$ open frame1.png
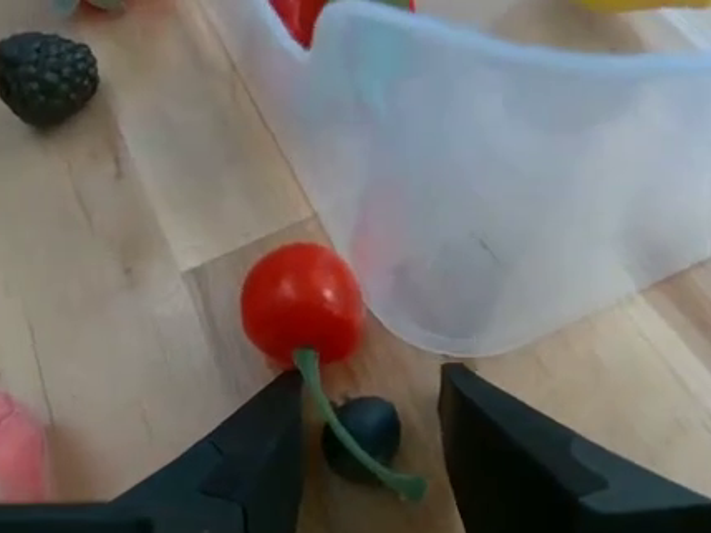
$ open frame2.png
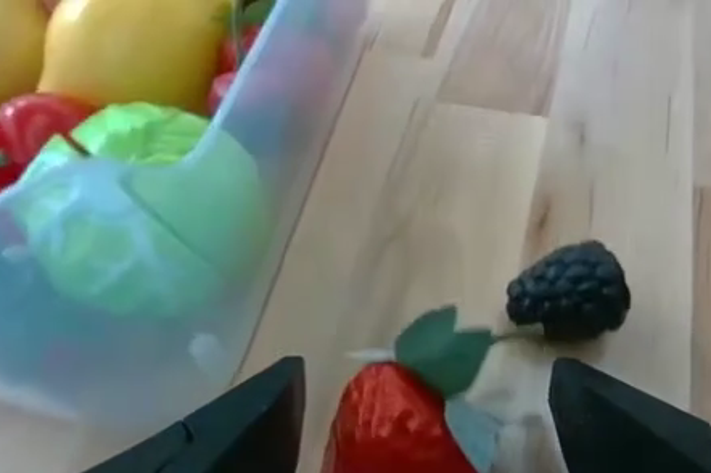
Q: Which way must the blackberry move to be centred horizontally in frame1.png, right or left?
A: right
